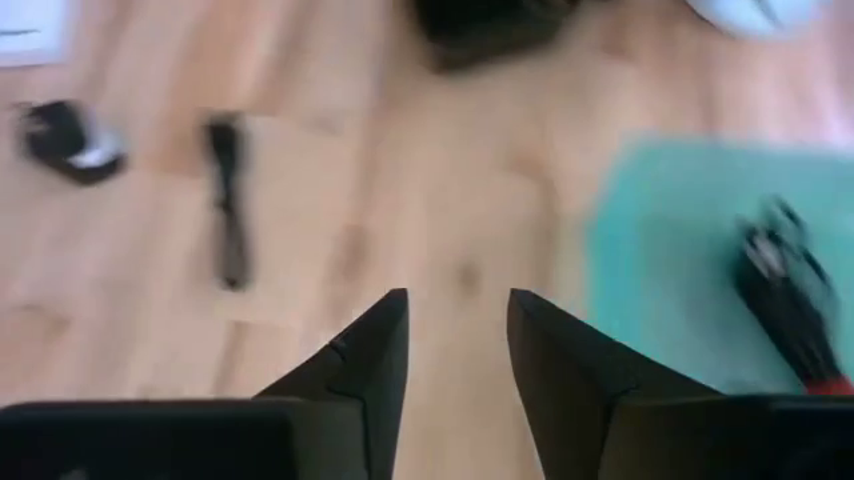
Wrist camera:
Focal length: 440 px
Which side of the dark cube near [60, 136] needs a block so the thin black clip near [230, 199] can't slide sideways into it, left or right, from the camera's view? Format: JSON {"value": "right"}
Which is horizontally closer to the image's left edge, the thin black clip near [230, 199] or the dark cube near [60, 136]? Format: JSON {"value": "the dark cube"}
